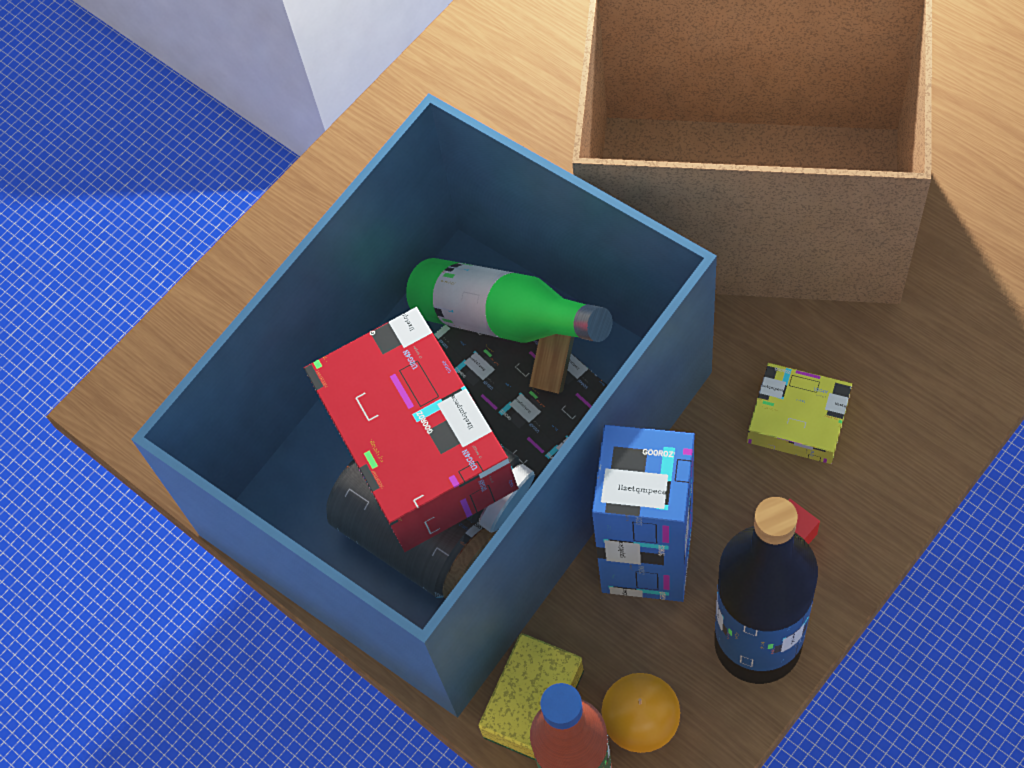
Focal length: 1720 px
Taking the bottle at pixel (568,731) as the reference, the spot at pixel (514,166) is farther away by 0.8 ft.
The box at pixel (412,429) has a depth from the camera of 4.5 ft.
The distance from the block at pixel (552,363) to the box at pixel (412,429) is 0.7 ft.
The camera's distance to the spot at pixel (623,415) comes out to 4.7 ft.
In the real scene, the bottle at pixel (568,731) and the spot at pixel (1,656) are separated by 4.4 ft, point to point.
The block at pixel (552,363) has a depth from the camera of 5.1 ft.
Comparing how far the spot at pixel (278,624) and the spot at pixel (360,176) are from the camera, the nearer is the spot at pixel (360,176).
